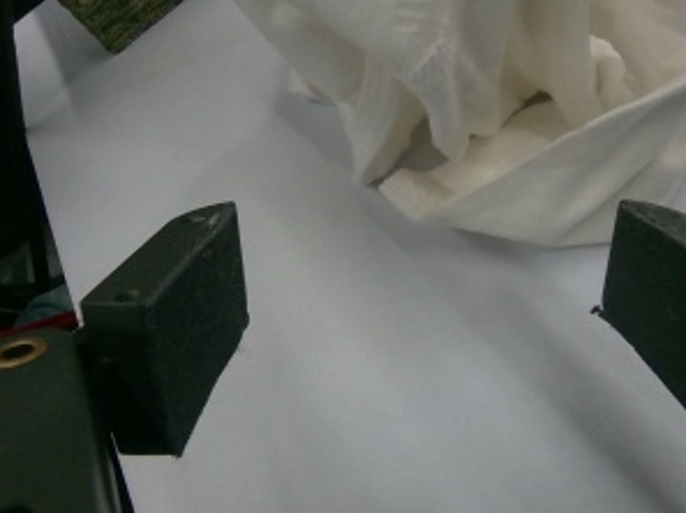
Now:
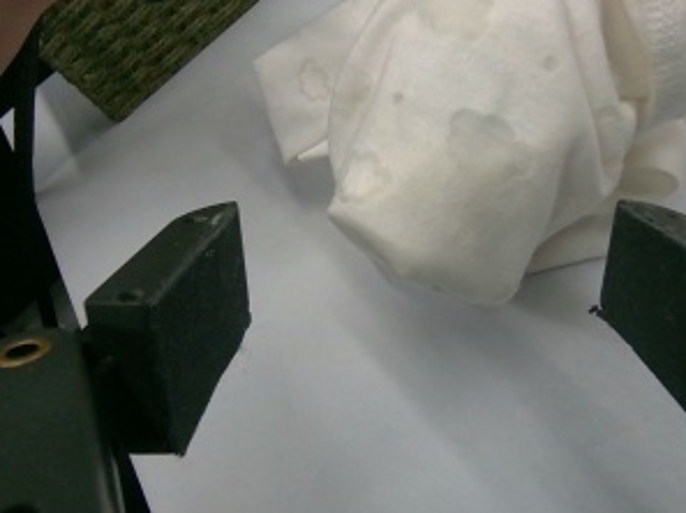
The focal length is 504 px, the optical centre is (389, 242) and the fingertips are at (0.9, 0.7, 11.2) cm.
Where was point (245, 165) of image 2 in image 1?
[250, 113]
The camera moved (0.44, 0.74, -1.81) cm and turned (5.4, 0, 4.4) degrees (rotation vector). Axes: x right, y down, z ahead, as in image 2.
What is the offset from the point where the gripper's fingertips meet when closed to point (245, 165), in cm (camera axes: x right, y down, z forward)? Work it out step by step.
Same point in image 1: (250, 113)
Lens distortion: small
Corrected for the turn = (250, 113) rotated by (-5.4, 0, -4.4) degrees = (245, 173)
Disparity in y = 173 - 165 = 8 px, too small to triangulate
Estimated depth ≈ 28.5 cm
Right of the camera = (x - centre x) · depth / focal length = (245 - 389) · 28.5 / 504 = -8.1 cm
Down from the camera = (y - centre y) · depth / focal length = (165 - 242) · 28.5 / 504 = -4.4 cm
From the fingertips = (right, down, depth) - fingertips = (-8.1, -4.4, 28.5) - (0.9, 0.7, 11.2) = (-9.0, -5.1, 17.3) cm
If I closed now, would that point be between the fingertips? no
